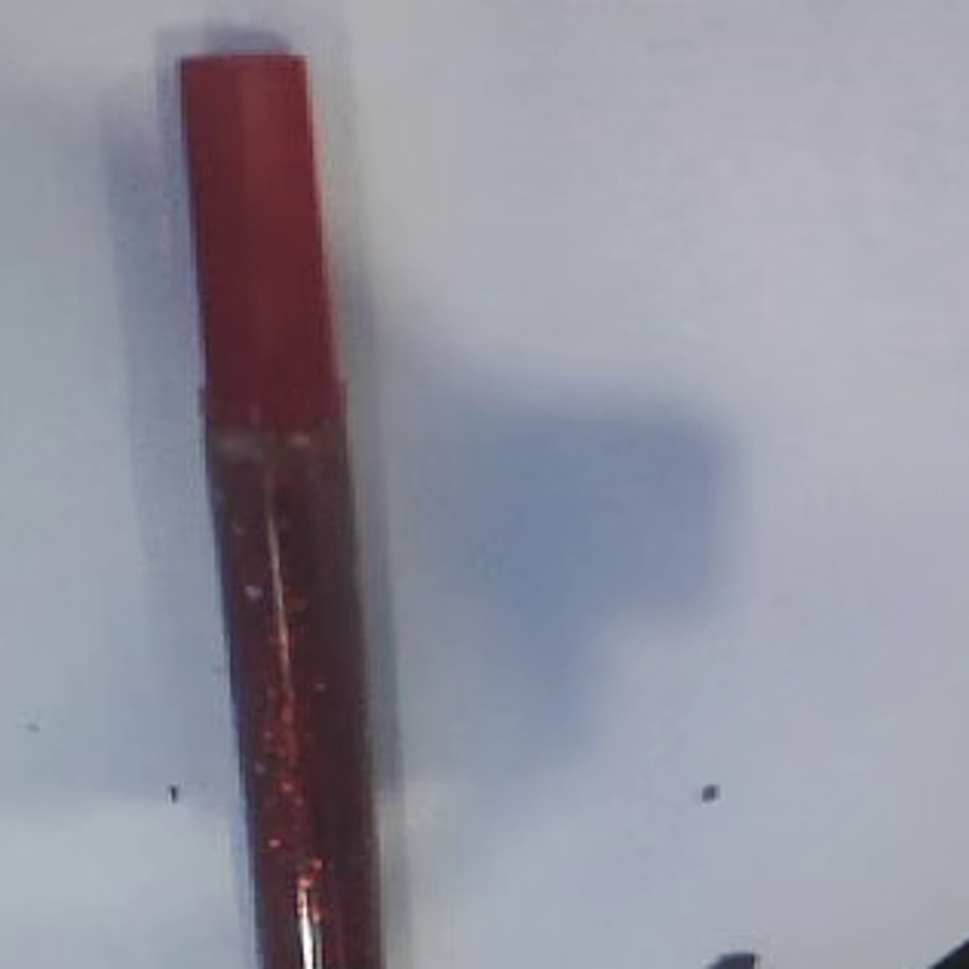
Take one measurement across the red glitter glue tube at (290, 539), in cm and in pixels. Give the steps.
True size ≈ 1.3 cm
Endpoints: (219, 545), (354, 534)
Apparent size = √((354 − 219)² + (545 − 534)²) = 135 px
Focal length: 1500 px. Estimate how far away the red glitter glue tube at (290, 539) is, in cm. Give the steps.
Distance from the camera = focal length × true size / apparent size = 1500 × 1.3 / 135 = 14.4 cm
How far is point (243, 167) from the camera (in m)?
0.13
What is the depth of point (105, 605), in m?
0.16
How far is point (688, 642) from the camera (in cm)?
16.5
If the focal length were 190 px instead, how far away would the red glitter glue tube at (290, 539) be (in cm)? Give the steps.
Distance from the camera = focal length × true size / apparent size = 190 × 1.3 / 135 = 1.8 cm
